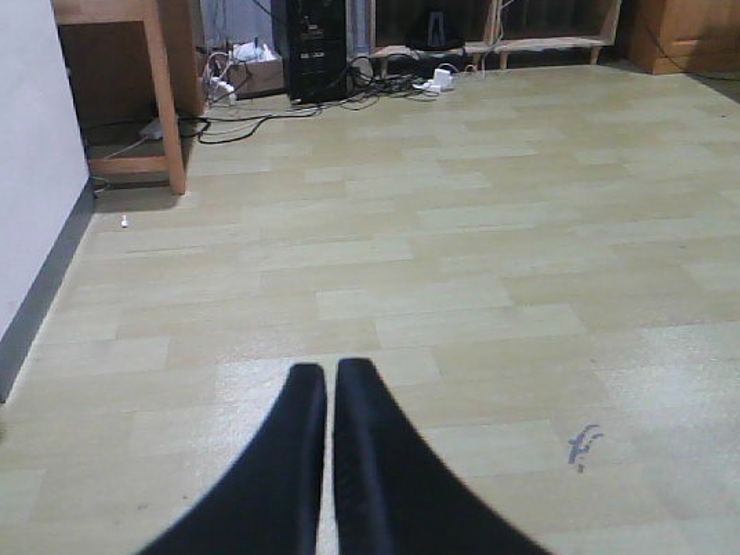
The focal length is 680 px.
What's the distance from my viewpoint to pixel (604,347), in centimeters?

154.9 centimeters from the camera.

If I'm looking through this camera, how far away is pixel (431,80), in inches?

Around 121.8 inches.

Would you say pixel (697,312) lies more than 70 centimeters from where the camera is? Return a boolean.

True

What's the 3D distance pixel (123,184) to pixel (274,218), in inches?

~24.0 inches

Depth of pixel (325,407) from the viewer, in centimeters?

About 10.5 centimeters.

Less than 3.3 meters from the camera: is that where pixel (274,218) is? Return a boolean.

True

